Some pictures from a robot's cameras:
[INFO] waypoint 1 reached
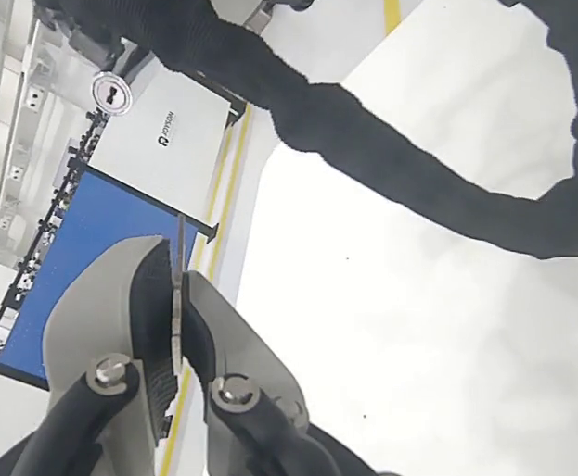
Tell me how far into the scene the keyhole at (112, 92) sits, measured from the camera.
16.8 cm.
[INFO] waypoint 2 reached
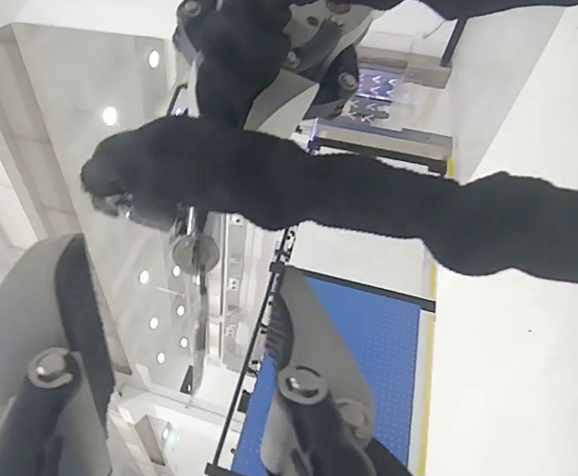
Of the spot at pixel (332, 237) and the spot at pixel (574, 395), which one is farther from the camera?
The spot at pixel (332, 237).
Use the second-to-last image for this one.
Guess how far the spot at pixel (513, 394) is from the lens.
28.9 cm.
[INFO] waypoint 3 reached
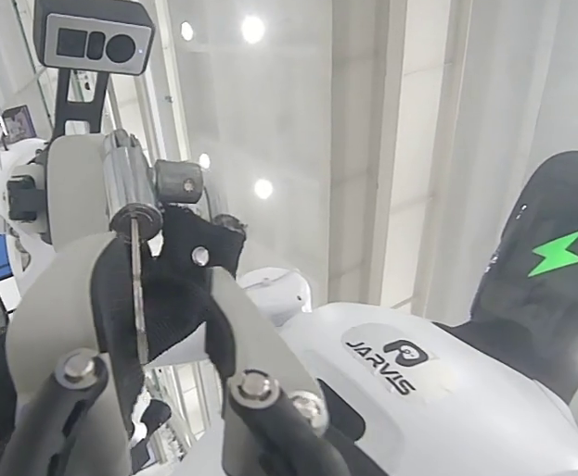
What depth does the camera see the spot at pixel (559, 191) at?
52.3 cm.
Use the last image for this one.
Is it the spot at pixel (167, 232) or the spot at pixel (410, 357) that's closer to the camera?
The spot at pixel (167, 232).
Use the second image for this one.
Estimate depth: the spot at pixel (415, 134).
404.5 cm.
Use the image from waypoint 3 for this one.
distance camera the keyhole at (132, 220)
15.9 cm.
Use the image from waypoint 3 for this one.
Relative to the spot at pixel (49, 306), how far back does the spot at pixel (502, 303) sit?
44.0 cm.
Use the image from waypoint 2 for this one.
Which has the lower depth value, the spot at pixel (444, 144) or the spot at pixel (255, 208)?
The spot at pixel (255, 208).
